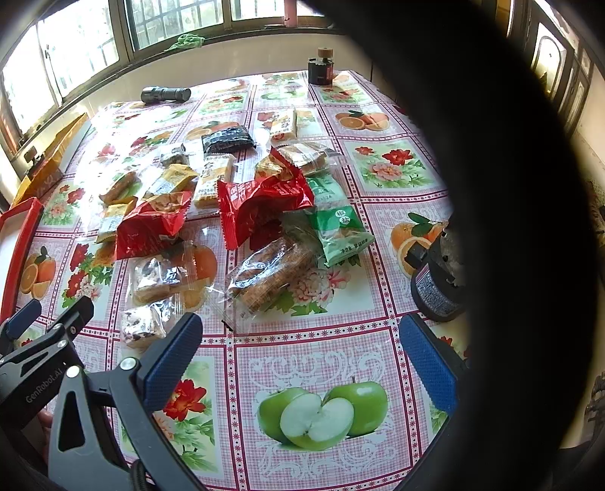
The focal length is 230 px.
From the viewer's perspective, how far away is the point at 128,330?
13.4cm

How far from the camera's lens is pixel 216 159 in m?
0.240

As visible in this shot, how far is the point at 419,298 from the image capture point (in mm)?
157

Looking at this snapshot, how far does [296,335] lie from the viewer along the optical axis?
15.6 cm

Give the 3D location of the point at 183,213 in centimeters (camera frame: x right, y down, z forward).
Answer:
(-10.1, -2.9, 18.3)

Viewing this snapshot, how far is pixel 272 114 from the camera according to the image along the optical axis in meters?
0.338

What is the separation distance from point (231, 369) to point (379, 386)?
0.104m

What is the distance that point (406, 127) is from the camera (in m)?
0.303

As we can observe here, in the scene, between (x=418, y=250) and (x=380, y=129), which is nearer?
(x=418, y=250)

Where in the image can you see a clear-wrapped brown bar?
(270,274)

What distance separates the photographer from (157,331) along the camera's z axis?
0.142m

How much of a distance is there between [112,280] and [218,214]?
0.438 feet

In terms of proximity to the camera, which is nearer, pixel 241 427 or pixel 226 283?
pixel 241 427

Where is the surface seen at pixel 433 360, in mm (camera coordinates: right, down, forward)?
(51, 43, 70)

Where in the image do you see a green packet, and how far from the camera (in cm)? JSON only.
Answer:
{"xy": [337, 227], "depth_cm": 17.2}

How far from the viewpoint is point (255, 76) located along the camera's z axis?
46.6cm

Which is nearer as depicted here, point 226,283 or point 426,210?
point 226,283

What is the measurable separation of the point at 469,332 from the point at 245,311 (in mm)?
182

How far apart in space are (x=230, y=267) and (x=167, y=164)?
0.615 ft
